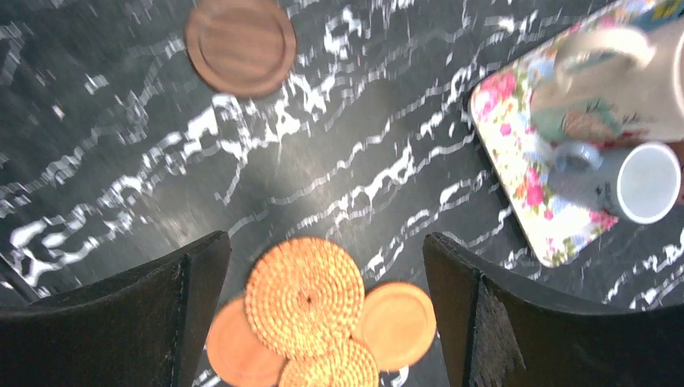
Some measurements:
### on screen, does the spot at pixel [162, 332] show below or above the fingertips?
below

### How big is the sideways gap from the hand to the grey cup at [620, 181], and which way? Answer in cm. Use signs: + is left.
-24.3

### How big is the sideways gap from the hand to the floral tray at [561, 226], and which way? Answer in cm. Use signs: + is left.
-25.5

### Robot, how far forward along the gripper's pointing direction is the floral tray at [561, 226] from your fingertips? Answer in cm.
13.9

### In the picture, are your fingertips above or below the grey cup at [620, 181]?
below

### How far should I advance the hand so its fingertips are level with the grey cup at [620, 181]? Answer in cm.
11.2

